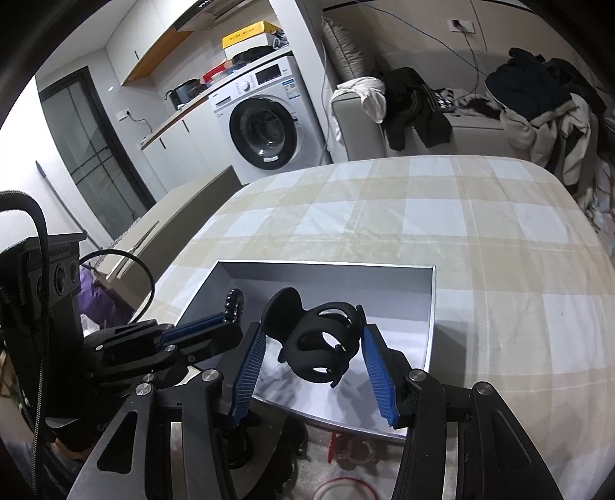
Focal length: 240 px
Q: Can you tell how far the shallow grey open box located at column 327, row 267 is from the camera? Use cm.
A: ~16.3 cm
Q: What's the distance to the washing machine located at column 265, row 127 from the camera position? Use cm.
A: ~124.6 cm
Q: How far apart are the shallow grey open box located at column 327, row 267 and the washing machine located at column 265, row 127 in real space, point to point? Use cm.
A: ~141.3 cm
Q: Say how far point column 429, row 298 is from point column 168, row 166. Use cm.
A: ~236.9 cm
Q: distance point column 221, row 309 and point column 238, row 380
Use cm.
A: ~14.8 cm
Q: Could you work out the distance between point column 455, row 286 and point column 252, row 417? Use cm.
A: ~20.3 cm
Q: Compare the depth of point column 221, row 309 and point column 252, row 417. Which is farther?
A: point column 221, row 309
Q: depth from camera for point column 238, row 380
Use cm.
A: ~7.5 cm
